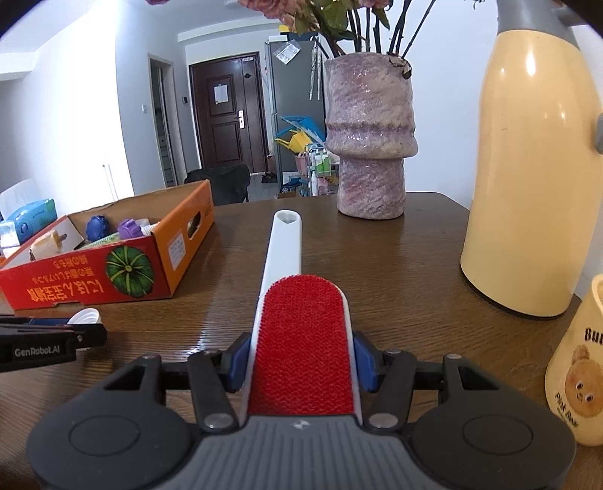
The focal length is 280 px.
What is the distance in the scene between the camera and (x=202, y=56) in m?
3.31

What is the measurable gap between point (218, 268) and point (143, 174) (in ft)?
9.72

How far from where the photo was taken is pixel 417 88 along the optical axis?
0.65 metres

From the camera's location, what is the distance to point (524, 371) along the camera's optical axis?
146 mm

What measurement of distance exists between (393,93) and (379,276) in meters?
0.24

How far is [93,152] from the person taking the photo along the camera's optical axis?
206.0 cm

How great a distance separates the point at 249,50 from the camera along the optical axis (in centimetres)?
334.2

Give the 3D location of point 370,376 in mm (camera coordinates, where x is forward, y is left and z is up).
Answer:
(94, -24, -37)

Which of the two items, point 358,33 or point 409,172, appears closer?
point 358,33

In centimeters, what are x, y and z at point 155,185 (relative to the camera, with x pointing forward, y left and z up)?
(285.1, 173.1, 101.4)

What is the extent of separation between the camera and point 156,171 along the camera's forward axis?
2.88m

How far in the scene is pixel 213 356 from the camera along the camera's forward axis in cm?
9.5

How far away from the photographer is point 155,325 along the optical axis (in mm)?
226

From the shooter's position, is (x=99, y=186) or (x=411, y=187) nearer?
(x=411, y=187)

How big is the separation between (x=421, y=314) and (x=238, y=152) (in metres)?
4.65

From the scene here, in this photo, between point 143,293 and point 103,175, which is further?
point 103,175

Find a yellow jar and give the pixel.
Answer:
[577, 369]

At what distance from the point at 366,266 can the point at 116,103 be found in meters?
2.91
